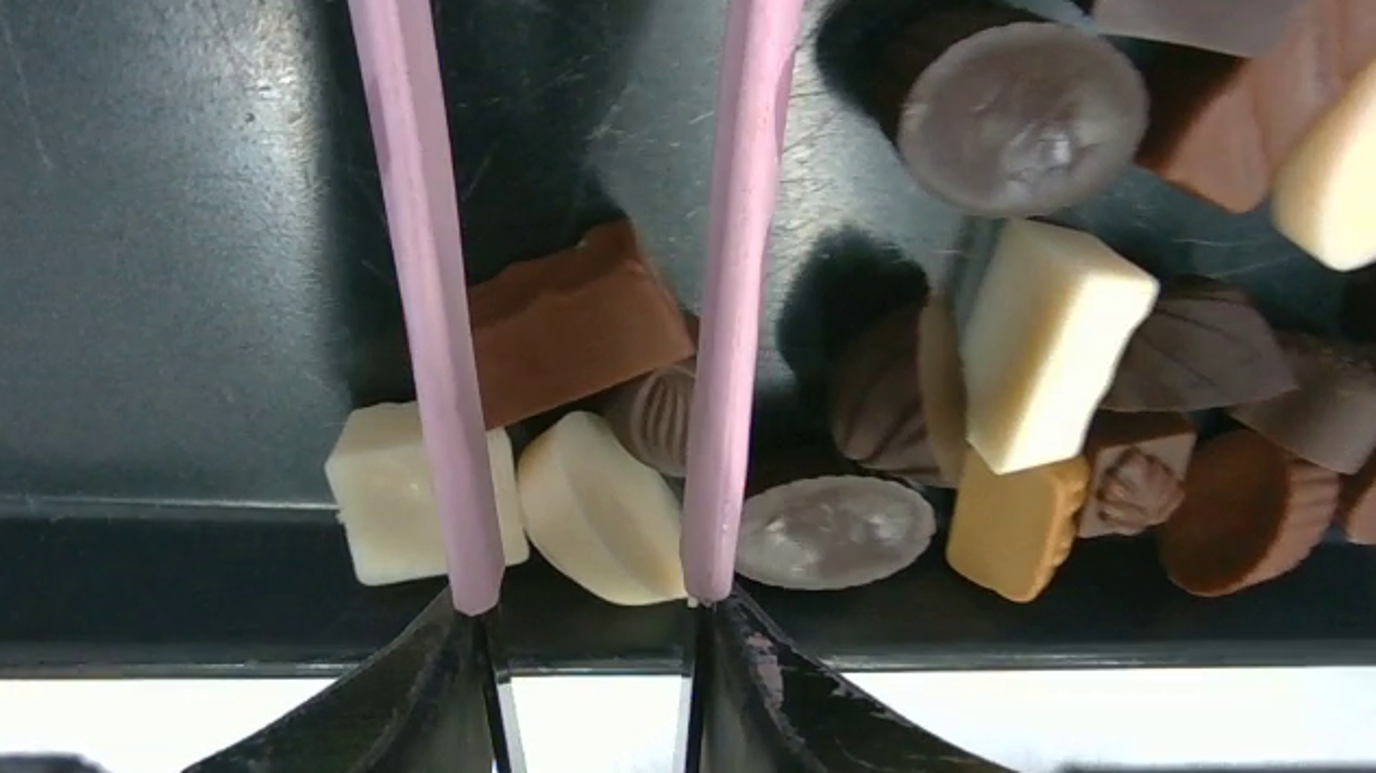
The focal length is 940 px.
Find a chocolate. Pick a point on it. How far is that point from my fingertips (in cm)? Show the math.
Where the fingertips would meet: pixel (594, 577), depth ≈ 14.9 cm
Chocolate: pixel (1205, 362), depth ≈ 13.8 cm
Ahead = object depth - fingertip depth = 13.8 - 14.9 = -1.1 cm
Right of the fingertips ≈ 9.0 cm
Down from the fingertips ≈ -3.3 cm
Distance = sqrt(ahead^2 + right^2 + down^2) = sqrt((-1.1)^2 + 9.0^2 + (-3.3)^2) = 9.6 cm
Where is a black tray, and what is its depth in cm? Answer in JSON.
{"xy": [38, 308], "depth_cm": 13.2}
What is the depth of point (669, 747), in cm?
21.8
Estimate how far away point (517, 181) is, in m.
0.130
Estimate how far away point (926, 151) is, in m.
0.117
